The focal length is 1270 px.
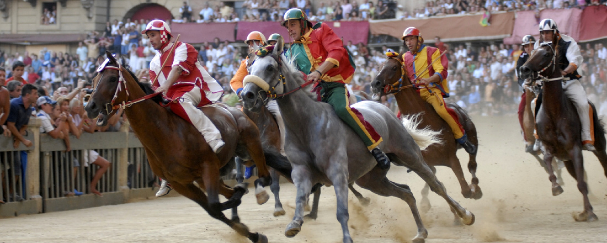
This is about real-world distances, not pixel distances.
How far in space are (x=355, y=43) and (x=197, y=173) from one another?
31.2 meters

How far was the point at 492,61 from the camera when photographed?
37875mm

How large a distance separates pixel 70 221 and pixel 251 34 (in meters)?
3.97

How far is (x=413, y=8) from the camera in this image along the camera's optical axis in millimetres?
46437

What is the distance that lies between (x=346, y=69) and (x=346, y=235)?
2.58 m

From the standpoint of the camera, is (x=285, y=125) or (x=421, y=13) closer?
(x=285, y=125)

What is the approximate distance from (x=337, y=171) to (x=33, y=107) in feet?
38.8

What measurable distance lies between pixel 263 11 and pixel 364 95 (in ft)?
90.3

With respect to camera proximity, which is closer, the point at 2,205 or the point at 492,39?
the point at 2,205

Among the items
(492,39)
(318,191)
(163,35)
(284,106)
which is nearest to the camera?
(284,106)

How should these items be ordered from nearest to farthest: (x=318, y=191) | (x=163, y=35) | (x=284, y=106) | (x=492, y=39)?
(x=284, y=106)
(x=163, y=35)
(x=318, y=191)
(x=492, y=39)

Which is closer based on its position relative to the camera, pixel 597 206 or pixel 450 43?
pixel 597 206

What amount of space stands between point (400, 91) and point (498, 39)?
22510 millimetres

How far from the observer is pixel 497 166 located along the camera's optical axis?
2975cm

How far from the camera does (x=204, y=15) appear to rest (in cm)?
5559

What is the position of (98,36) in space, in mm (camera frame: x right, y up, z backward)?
(-9923, 4112, -61719)

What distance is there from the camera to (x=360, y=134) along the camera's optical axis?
41.3ft

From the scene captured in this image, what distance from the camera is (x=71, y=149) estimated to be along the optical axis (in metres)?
20.5

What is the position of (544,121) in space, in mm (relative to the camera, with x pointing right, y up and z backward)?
(3245, -2, -17156)

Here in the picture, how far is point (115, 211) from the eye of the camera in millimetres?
20141

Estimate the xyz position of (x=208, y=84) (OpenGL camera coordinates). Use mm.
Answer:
(-1142, 440, -15328)

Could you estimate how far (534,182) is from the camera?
2545 cm

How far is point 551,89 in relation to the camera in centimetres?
1689
